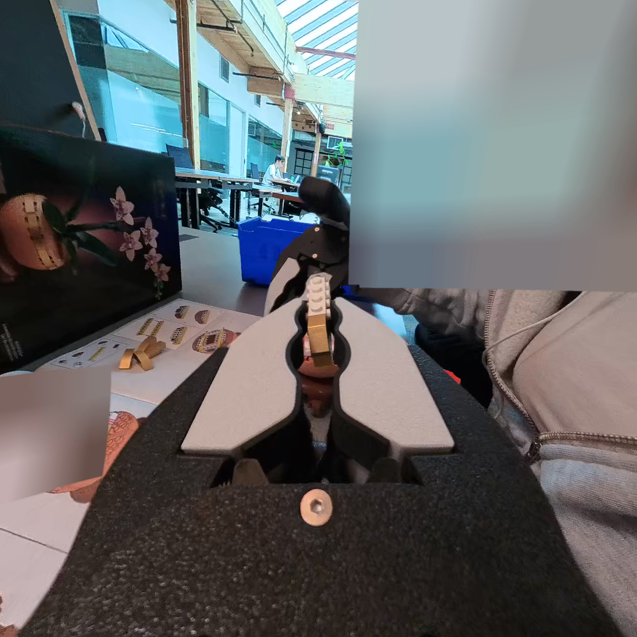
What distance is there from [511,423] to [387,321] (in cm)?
22.4

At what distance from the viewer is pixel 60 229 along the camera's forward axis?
0.243 m

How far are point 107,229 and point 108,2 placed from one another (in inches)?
228.19

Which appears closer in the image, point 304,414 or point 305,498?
point 305,498

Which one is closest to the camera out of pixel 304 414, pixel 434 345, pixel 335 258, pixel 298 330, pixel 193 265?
pixel 298 330

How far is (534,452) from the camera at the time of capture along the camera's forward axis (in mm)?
229

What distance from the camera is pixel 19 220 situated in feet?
0.700

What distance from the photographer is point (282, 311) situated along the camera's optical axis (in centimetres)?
11.4

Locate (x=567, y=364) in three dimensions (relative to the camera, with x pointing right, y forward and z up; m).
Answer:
(0.202, 0.220, -0.038)

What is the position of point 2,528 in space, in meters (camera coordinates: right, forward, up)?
(-0.163, 0.138, -0.108)

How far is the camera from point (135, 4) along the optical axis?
149.84 inches

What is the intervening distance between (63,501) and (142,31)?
6222 mm

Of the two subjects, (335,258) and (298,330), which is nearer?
(298,330)

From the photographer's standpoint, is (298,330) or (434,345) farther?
(434,345)

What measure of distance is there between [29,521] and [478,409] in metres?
0.224

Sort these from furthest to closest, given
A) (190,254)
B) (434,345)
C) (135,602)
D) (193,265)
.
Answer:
(190,254) > (193,265) > (434,345) > (135,602)

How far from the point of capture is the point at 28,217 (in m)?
0.219

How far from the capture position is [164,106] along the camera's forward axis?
448.3 centimetres

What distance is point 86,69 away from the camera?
3.800m

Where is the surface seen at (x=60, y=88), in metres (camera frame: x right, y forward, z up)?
(-0.324, 0.339, 0.288)

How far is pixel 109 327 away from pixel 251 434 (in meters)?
0.338

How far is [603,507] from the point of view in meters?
0.168

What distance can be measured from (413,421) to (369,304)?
0.460 m
